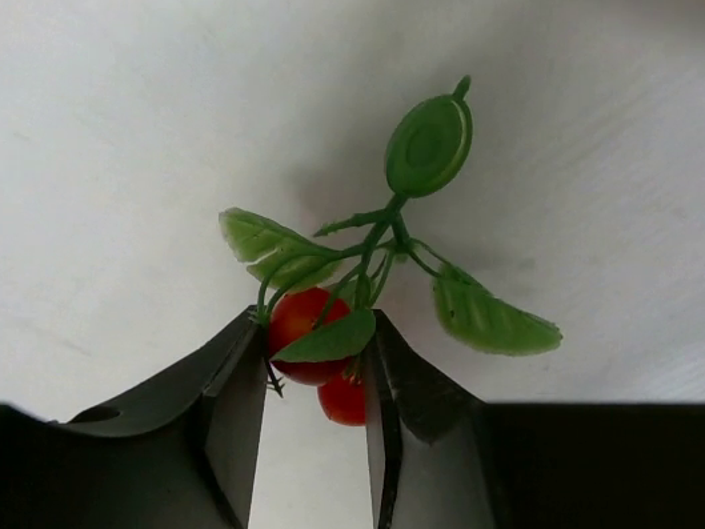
Of the two, the spot at (x=203, y=352) and the spot at (x=543, y=191), which one is farther back?
Answer:
The spot at (x=543, y=191).
Of the two, the spot at (x=695, y=317) and the spot at (x=139, y=473), which one is farther back?
Answer:
The spot at (x=695, y=317).
Of the two, the spot at (x=676, y=31) and the spot at (x=588, y=353), which one is farther back?
Answer:
The spot at (x=588, y=353).
Depth estimate for the spot at (x=573, y=127), please. In centimeters, please.
Answer:
~12.7 centimeters.
Measure the straight-line distance from the spot at (x=139, y=473) to the spot at (x=203, y=352). In centimeters, please.
Answer:
~4.8 centimeters.
Taking depth into account, what's the distance between the spot at (x=588, y=353) and the spot at (x=573, y=127) (centimeters)?
Answer:
~7.8 centimeters.
